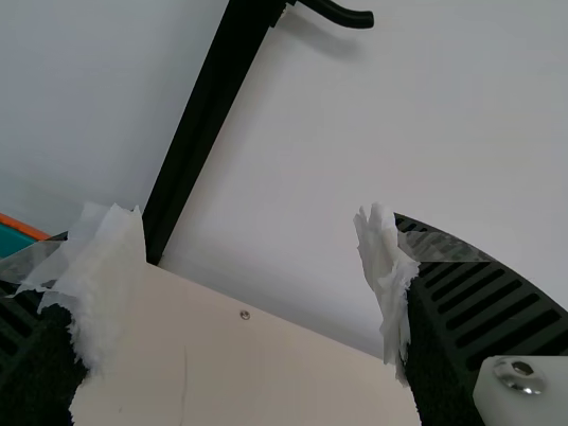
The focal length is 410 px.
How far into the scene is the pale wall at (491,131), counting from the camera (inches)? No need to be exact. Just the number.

18

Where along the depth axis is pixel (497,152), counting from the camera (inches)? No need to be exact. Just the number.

19

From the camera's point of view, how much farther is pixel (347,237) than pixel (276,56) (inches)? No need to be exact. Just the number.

5

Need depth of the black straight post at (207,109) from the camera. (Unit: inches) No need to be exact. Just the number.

16

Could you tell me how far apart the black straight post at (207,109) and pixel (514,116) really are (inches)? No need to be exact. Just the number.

13

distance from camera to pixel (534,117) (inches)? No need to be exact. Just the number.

18

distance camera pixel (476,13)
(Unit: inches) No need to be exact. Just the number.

16

